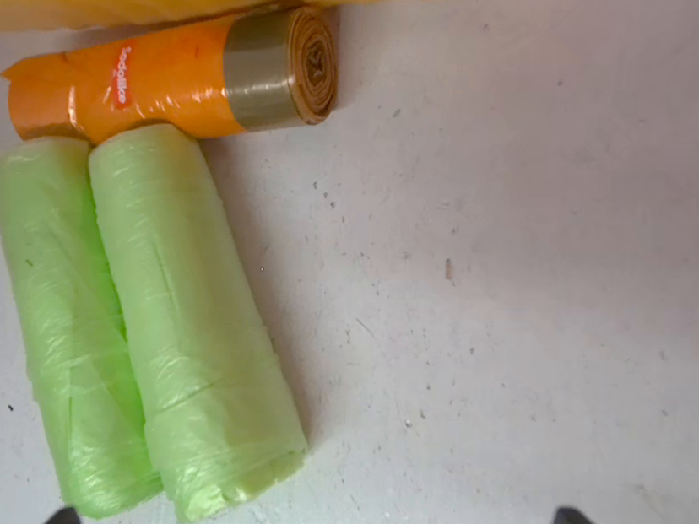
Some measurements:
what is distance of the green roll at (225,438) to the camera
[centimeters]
About 19.5 centimeters.

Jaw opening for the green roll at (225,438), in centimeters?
About 4.8 centimeters.

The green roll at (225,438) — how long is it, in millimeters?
About 136 millimeters.

